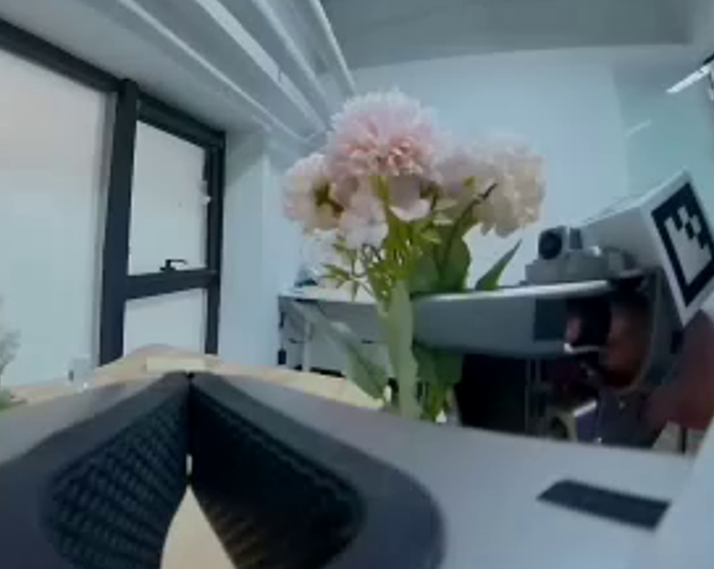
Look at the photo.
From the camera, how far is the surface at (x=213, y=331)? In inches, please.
Approximately 89.9 inches.
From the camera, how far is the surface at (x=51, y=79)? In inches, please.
Approximately 38.3 inches.
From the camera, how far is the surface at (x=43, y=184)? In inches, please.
Approximately 40.6 inches.
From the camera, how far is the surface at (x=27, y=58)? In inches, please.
Approximately 33.4 inches.
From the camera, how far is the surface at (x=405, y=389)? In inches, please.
Approximately 8.0 inches.
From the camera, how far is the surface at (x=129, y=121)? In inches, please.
Approximately 52.1 inches.
